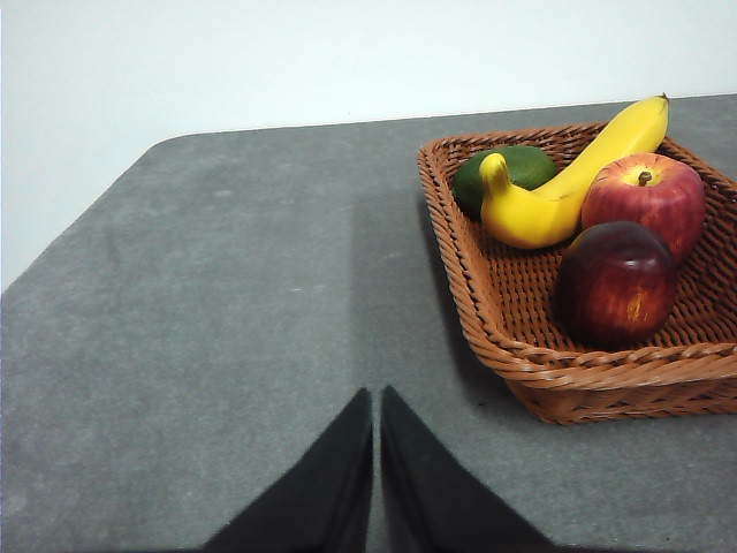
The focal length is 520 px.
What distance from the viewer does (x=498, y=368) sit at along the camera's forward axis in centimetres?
21.3

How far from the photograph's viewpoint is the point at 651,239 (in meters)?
0.26

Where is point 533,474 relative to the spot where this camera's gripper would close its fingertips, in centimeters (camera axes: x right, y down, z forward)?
(6.9, 5.9, 11.3)

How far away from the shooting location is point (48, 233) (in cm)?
76.2

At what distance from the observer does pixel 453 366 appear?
297 mm

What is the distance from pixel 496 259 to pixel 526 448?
0.15 m

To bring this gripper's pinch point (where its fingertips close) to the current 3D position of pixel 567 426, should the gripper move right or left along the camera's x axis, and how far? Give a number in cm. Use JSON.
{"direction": "right", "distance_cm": 9.2}

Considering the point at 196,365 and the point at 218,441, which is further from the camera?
the point at 196,365

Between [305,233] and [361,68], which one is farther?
[361,68]

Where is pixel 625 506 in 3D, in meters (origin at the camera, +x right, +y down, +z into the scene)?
(0.105, 0.097, 0.221)

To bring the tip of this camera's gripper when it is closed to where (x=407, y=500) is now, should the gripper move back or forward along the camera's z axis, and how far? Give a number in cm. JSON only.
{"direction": "back", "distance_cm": 4.0}

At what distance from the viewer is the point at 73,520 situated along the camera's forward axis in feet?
0.76

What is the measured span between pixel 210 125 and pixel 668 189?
57.0 centimetres

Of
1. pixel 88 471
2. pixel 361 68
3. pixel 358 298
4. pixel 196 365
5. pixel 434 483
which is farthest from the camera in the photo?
pixel 361 68

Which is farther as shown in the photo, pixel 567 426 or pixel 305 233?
pixel 305 233

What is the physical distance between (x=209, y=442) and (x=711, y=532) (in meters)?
0.23

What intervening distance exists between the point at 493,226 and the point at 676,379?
0.530 ft

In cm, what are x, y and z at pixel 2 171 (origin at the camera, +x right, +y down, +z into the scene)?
(-50.6, -14.3, 70.8)

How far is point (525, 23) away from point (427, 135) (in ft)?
0.61

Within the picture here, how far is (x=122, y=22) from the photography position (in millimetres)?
626

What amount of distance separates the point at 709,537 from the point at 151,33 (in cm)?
71.0

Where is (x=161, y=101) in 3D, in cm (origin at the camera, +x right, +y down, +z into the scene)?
(-27.7, -22.5, 67.5)

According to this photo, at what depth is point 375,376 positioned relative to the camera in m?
0.29

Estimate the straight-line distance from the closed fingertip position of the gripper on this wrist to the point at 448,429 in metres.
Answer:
0.15

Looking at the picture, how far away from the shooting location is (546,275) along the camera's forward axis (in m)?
0.35

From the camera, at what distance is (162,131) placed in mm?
696

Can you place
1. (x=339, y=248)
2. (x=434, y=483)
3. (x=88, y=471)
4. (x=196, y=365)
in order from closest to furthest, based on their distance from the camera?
(x=434, y=483)
(x=88, y=471)
(x=196, y=365)
(x=339, y=248)
